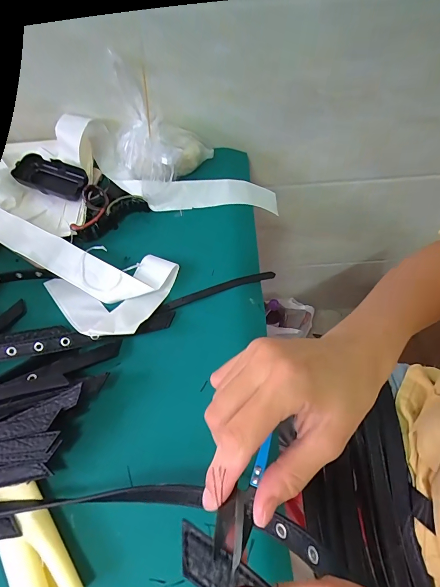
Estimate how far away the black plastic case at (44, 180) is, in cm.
50.0
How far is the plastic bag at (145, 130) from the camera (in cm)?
47.5
